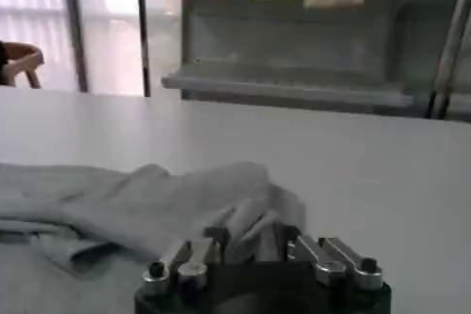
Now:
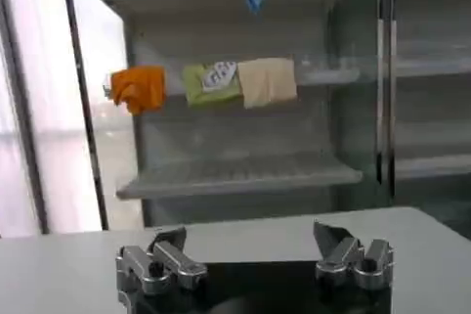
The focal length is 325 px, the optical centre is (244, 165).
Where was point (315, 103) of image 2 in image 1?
[377, 17]
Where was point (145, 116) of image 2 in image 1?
[194, 7]
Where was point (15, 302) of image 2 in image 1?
[82, 133]
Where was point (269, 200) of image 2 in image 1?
hidden
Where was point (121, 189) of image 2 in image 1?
[164, 76]
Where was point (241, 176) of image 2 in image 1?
[286, 82]
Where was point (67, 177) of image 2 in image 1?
[111, 64]
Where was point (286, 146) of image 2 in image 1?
[336, 61]
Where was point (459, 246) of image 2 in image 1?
out of view
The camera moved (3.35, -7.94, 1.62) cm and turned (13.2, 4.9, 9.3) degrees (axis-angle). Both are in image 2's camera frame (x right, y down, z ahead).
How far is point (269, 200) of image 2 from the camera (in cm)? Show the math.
Match in image 1: hidden, so can't triangulate
Estimated depth ~ 154.9 cm
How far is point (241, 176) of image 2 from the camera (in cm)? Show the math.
Match in image 1: (286, 82)
Lens distortion: small
Without the rotation = (286, 82) rotated by (-13.2, -4.9, -9.3) degrees = (250, 155)
Disparity in y = 155 - 176 = -21 px
Pixels from centre = 155 - 165 = -10 px
Depth = (focal length * move down - pixels from centre * move ahead) / disparity = (325 * (-7.94) - (-10) * 1.62) / (-21) = (-2580.5 - (-16.2)) / (-21) = -2564.3 / (-21) = 122.1 cm
